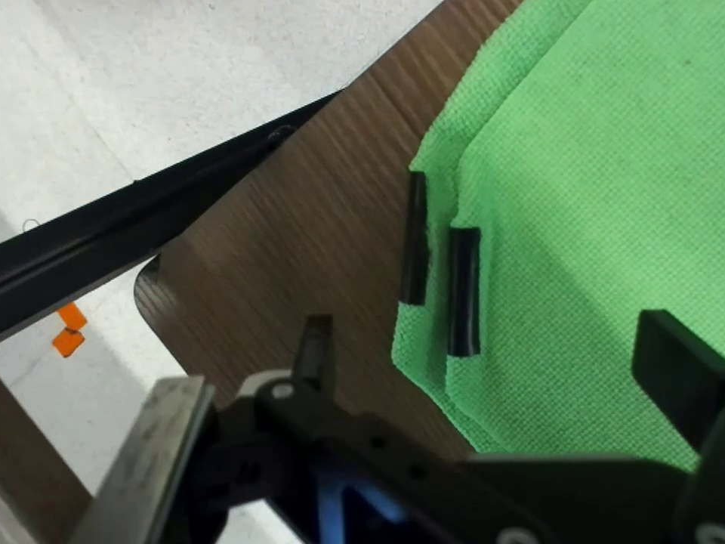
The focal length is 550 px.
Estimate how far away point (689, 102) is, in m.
0.18
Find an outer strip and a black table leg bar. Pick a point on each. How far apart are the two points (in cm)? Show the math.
Outer strip: pixel (414, 238), depth ≈ 20.2 cm
Black table leg bar: pixel (100, 204), depth ≈ 21.7 cm
Gap across the image ≈ 12.3 cm
Depth gap = 21.7 − 20.2 = 1.5 cm
Distance = √(gap across the image² + depth gap²) = √(12.3² + 1.5²) = 12.4 cm
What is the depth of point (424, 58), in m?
0.20
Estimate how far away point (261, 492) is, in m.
0.11
